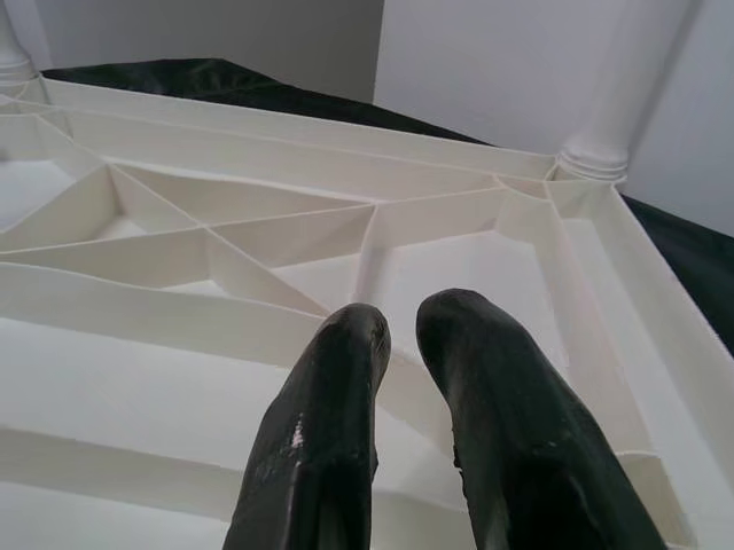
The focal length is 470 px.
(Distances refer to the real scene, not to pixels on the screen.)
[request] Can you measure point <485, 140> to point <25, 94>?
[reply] 14.8 in.
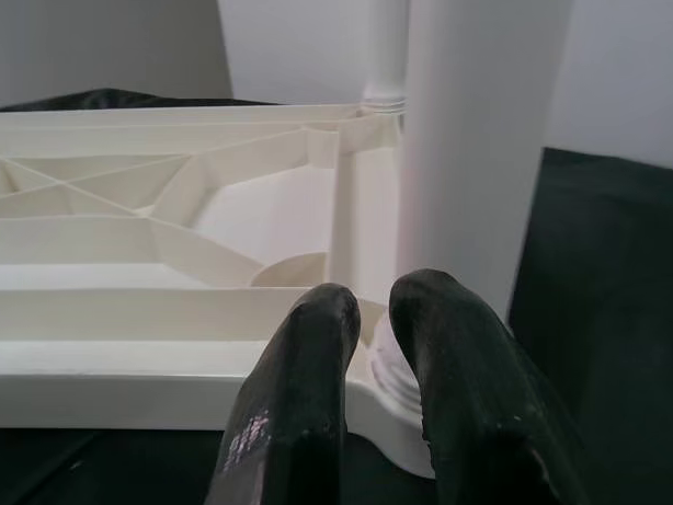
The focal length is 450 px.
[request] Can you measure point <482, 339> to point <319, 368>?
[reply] 1.0 in.
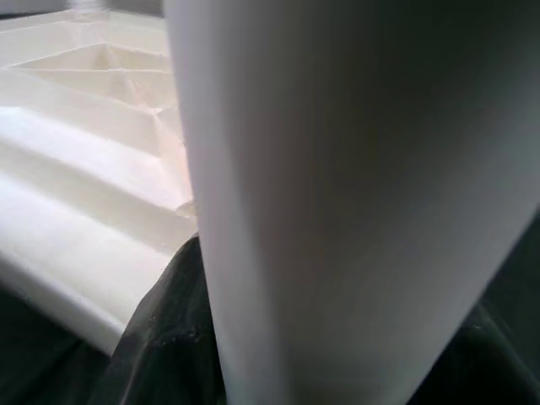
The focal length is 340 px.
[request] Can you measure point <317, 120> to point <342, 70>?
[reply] 0.3 in.
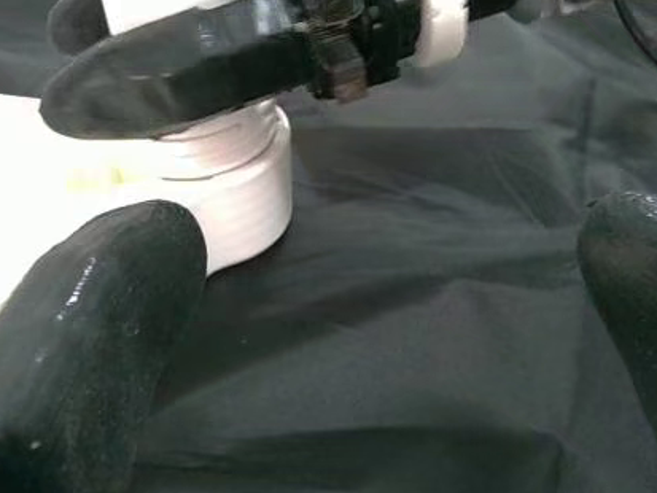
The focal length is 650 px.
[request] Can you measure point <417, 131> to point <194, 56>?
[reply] 6.4 in.
